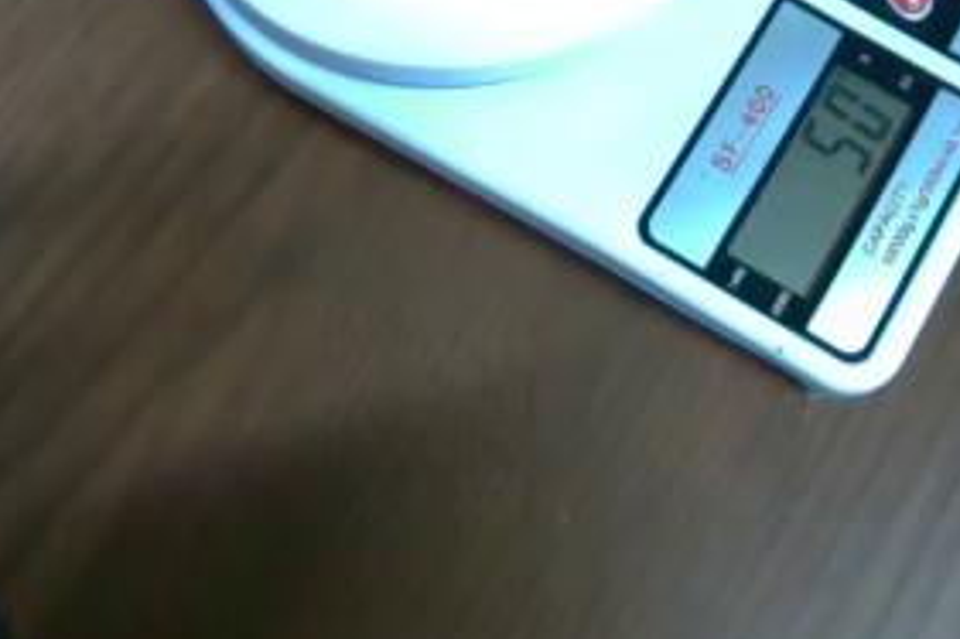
Q1. Should a rope on the scale at pixel (x=729, y=80) be pulled leftwards to centre it in the frame?
A1. Yes.

Q2. To push the display off the farther of the photo's left and right edges, which side of it do I poke, left or right?
A2. Right.

